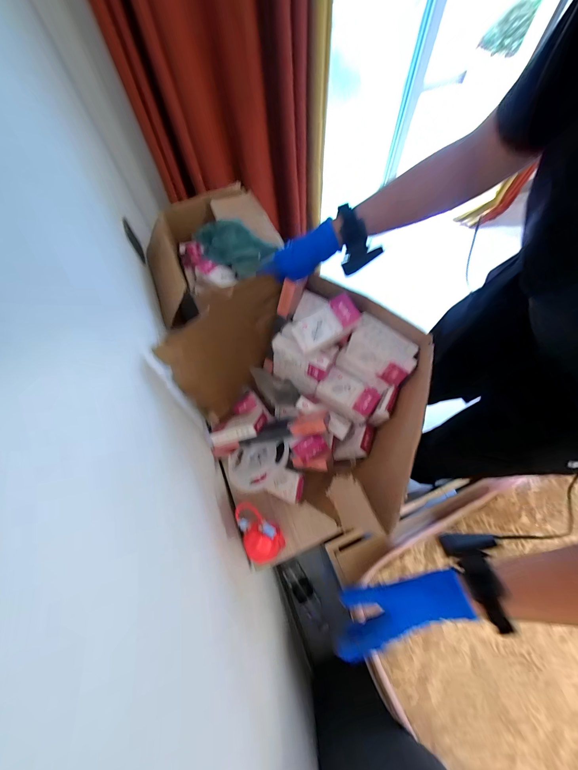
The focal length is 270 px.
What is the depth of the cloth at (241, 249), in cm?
72.9
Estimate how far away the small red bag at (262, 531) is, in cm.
48.8
